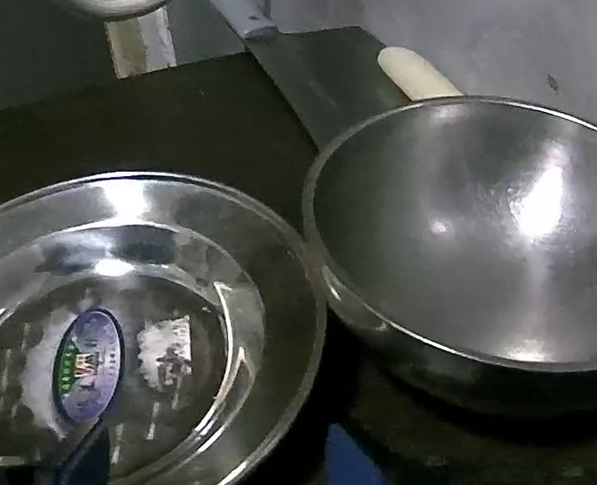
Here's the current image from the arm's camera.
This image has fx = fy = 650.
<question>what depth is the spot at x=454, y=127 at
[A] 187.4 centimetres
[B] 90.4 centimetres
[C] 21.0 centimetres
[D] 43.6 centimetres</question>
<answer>C</answer>
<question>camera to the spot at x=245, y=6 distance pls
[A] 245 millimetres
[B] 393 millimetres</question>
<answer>B</answer>
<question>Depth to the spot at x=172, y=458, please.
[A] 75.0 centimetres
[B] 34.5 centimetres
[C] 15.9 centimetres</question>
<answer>C</answer>
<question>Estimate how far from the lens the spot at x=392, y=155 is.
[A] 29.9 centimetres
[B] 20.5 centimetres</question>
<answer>B</answer>
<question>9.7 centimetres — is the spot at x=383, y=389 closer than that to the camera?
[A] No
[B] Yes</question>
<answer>A</answer>
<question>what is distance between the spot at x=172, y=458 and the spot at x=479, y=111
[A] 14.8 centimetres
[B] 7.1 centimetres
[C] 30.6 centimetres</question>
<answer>A</answer>
